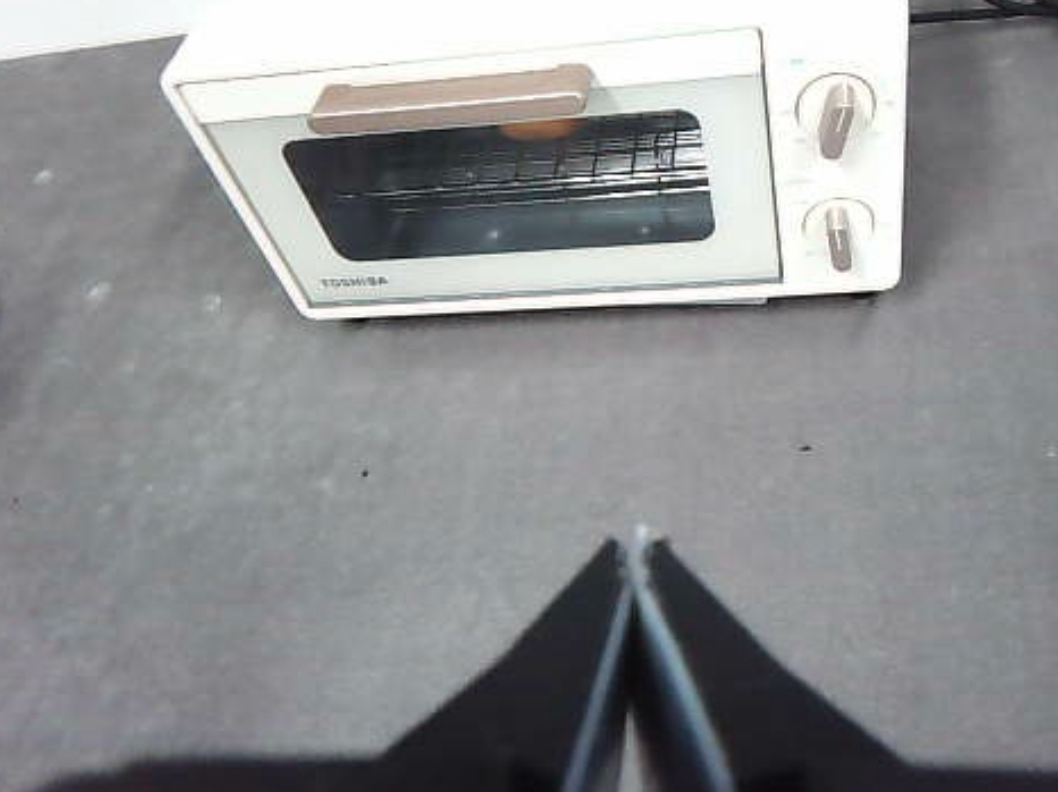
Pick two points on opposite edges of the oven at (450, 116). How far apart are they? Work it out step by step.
Real size: about 35.4 cm
Edge pixels: (186, 127), (903, 98)
Size in pixels = sqrt((903 - 186)^2 + (127 - 98)^2) = 718 px
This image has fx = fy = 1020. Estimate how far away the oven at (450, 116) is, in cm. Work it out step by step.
Depth = focal length * real size / size in pixels = 1020 * 35.4 / 718 = 50.3 cm
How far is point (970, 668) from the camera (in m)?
0.453
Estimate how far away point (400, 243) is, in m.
0.589
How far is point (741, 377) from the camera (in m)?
0.580
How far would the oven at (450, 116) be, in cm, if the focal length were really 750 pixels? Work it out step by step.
Depth = focal length * real size / size in pixels = 750 * 35.4 / 718 = 37.0 cm
